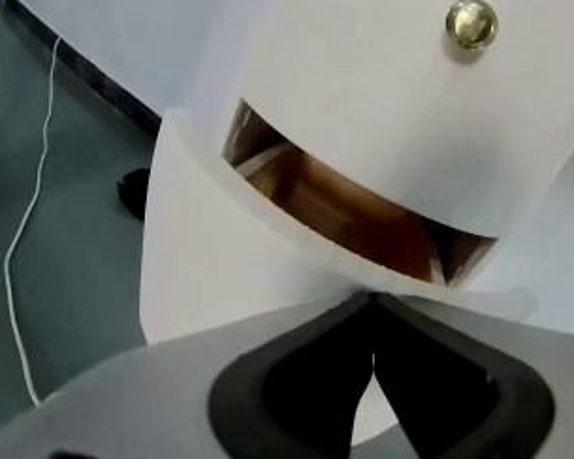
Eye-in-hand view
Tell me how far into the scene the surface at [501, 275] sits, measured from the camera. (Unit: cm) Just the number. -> 68.2
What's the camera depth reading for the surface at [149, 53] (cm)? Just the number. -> 85.1
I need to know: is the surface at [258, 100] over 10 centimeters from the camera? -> yep
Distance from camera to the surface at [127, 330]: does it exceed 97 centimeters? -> nope
